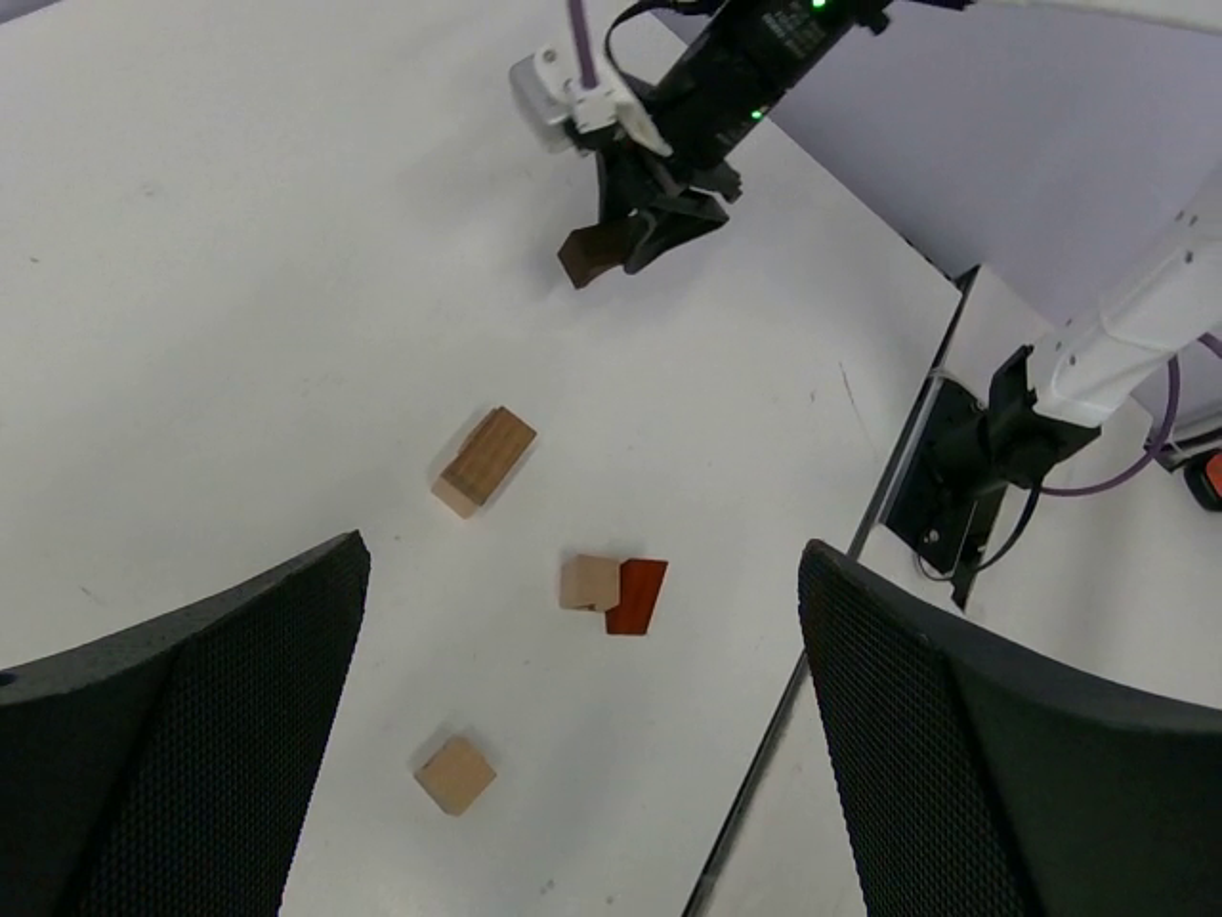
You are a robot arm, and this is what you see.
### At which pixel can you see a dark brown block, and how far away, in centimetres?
608,247, 50.2 cm

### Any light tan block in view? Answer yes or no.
Yes

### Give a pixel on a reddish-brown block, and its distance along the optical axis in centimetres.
638,595, 49.4 cm

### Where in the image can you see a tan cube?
457,778

